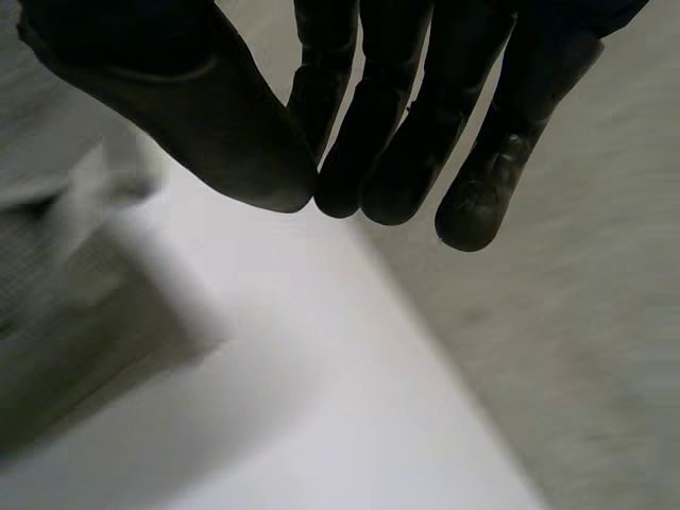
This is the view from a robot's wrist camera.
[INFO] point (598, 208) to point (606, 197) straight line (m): 0.016
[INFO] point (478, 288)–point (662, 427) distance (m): 0.257
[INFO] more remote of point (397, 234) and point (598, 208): point (397, 234)
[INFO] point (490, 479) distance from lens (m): 0.488
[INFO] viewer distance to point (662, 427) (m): 0.482
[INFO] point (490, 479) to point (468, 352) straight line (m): 0.161
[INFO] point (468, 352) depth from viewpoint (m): 0.586
